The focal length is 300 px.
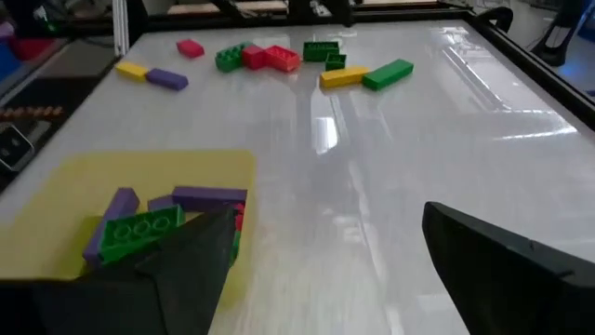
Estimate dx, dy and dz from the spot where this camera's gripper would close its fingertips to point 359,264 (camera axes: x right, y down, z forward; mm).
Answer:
(47, 69, 170)

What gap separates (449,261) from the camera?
0.091m

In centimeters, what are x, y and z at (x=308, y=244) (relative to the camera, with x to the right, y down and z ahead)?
(1.1, 7.3, 29.5)

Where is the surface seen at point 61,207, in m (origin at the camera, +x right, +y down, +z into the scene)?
(-0.223, 0.037, 0.287)

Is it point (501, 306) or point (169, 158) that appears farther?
point (169, 158)

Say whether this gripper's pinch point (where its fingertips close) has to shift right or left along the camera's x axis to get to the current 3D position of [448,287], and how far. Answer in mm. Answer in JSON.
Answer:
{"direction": "right", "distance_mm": 36}

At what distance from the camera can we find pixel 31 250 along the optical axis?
0.854 ft

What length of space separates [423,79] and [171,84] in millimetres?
417

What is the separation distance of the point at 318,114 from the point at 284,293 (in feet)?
0.864

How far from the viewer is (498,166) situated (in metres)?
0.360

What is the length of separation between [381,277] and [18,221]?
310mm

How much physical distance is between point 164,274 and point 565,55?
3.287 m

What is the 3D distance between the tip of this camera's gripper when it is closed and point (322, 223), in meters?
0.207

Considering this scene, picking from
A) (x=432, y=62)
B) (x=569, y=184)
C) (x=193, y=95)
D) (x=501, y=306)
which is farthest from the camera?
(x=432, y=62)

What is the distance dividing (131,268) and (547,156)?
457mm

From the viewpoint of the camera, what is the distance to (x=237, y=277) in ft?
0.898

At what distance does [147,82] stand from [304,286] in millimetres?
450

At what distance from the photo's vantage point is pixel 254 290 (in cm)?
26.5

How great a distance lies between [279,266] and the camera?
0.918ft

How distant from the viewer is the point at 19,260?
0.252 metres

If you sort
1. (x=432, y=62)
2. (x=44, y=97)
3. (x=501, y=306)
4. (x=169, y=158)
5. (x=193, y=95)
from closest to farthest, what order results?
(x=501, y=306) → (x=169, y=158) → (x=193, y=95) → (x=432, y=62) → (x=44, y=97)

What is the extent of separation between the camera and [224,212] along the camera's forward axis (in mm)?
98

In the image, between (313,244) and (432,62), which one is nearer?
(313,244)

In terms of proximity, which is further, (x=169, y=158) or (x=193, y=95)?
(x=193, y=95)

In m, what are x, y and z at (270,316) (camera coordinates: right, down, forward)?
(-0.022, 0.121, 0.249)

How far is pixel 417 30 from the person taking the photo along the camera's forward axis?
2.123 ft

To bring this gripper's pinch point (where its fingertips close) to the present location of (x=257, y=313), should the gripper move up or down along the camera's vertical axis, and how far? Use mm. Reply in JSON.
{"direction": "down", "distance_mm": 101}
